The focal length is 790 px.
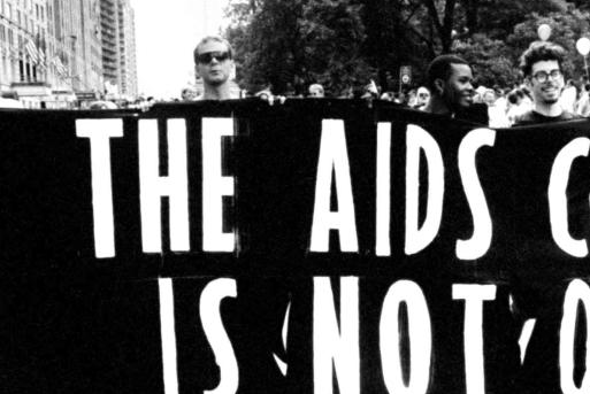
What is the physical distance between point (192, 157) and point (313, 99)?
0.62 metres

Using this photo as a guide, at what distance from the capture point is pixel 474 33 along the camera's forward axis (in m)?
32.5

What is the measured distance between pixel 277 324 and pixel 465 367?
0.91 metres

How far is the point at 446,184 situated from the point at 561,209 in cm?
61

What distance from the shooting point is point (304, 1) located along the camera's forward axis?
116 feet

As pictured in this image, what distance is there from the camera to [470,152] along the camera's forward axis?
12.4ft

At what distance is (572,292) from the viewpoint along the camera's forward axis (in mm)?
3804

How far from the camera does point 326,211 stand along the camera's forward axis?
3709 millimetres

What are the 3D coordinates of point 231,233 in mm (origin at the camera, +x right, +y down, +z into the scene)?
(-289, 171, 3679)

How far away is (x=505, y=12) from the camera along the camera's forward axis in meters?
32.1

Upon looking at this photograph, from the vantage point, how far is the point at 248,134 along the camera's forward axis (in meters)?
3.72

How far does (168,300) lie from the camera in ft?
12.0

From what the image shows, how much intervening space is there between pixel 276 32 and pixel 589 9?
16.2 metres

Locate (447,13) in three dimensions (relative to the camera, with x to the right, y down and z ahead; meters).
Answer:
(6.84, -8.20, 35.34)

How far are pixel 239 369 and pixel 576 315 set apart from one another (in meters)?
1.65

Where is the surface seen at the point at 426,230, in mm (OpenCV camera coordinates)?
(619, 158, 3717)

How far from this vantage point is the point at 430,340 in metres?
3.69

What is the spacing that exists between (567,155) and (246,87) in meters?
37.2
